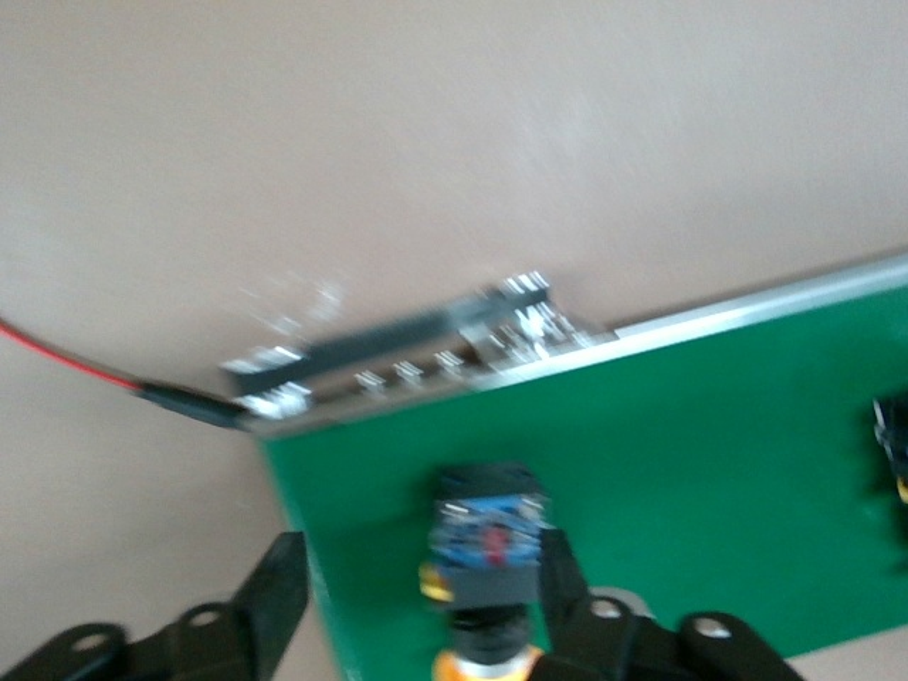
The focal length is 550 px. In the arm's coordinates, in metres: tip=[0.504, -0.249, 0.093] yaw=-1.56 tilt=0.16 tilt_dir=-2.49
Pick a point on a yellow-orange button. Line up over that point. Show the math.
Yellow-orange button: pixel (436, 585)
Going straight down, the gripper lands at: (420, 496)
Error right in the image: about 0.005 m
Error up in the image: about -0.020 m
Image right, in the arm's axes = (cos(yaw), sin(yaw)) = (cos(-1.56), sin(-1.56)) = (0.011, -1.000)
Image up, in the arm's axes = (-sin(yaw), cos(yaw)) = (1.000, 0.011)
Move = error right * image right + error up * image up = 0.005 * (0.011, -1.000) + (-0.020) * (1.000, 0.011) = (-0.020, -0.005) m
Target = tip + move = (0.504, -0.249) + (-0.020, -0.005) = (0.484, -0.254) m
Length of the move = sqrt((-0.020)^2 + (-0.005)^2) = 0.021 m
Lined up before the move (within 0.02 m)? 0.021 >= 0.02, so no
